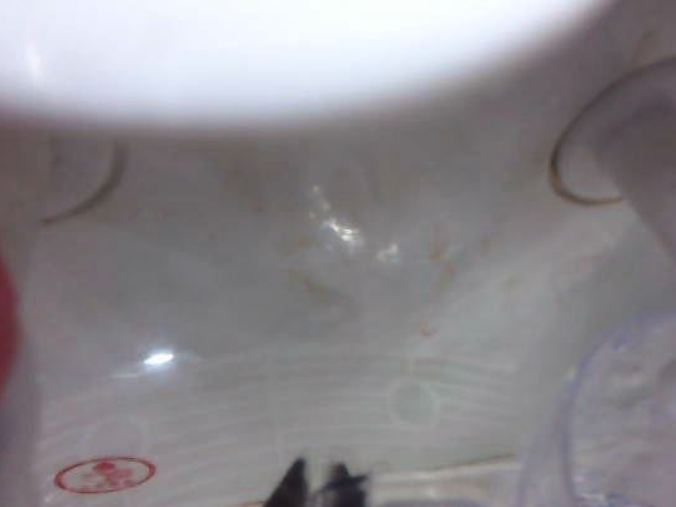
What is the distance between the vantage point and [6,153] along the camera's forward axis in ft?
0.256

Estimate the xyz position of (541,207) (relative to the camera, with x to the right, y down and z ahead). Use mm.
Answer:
(40, -9, 110)

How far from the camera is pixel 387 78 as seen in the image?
0.265ft

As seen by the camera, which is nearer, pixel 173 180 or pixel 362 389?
pixel 173 180

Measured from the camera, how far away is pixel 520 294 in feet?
0.441

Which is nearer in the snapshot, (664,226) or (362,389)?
(664,226)

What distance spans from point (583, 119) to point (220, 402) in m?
0.105

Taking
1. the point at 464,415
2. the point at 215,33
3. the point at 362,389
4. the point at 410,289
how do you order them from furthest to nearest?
the point at 464,415 > the point at 362,389 > the point at 410,289 > the point at 215,33

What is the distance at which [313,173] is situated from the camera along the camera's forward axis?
0.302 feet

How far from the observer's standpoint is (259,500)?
0.657 ft

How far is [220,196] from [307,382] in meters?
0.069

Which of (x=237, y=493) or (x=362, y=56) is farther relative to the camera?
(x=237, y=493)

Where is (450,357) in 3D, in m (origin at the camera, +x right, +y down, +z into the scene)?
(0.030, 0.028, 0.151)

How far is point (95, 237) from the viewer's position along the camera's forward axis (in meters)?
0.093

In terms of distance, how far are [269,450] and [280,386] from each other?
38mm

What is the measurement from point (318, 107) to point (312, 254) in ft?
0.107

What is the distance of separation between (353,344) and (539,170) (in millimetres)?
59

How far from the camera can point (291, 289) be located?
0.375 ft

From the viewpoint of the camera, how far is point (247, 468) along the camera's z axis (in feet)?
0.587

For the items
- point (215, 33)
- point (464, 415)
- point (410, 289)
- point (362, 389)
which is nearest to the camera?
point (215, 33)

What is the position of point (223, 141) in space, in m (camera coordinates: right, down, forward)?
(-0.016, -0.016, 0.084)

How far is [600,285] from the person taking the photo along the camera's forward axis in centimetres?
13.8
